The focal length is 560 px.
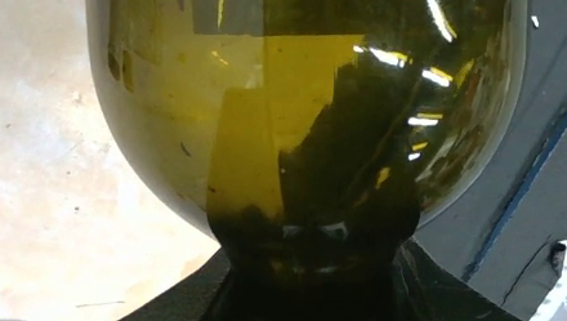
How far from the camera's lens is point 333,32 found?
2.95 inches

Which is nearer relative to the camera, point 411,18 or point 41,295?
point 411,18

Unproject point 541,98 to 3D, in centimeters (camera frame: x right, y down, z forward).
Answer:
(10.8, -2.6, 22.6)

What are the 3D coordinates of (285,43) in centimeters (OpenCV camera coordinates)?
(0.0, -1.6, 7.6)

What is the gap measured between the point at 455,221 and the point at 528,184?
3.7cm

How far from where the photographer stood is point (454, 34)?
0.08 meters

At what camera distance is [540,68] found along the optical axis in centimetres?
22.0

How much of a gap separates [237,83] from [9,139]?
0.15m

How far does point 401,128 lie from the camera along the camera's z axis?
0.08 metres

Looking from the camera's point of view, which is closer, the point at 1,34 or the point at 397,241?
the point at 397,241

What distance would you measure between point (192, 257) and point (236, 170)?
164mm

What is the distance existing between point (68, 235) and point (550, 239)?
21.8cm

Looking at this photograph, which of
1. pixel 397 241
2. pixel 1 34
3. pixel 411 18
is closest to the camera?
pixel 411 18

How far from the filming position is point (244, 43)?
0.252 feet

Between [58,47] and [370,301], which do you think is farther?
[58,47]

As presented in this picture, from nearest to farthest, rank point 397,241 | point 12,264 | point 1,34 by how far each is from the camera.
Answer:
1. point 397,241
2. point 1,34
3. point 12,264

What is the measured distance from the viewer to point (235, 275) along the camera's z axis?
0.10 meters

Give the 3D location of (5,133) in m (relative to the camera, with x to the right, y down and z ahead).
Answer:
(-0.097, -0.009, 0.201)

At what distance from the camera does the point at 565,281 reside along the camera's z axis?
0.914 ft

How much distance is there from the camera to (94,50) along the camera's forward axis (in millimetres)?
96

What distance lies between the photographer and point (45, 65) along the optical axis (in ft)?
0.63

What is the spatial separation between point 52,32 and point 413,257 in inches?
5.51

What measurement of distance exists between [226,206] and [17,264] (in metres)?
0.17
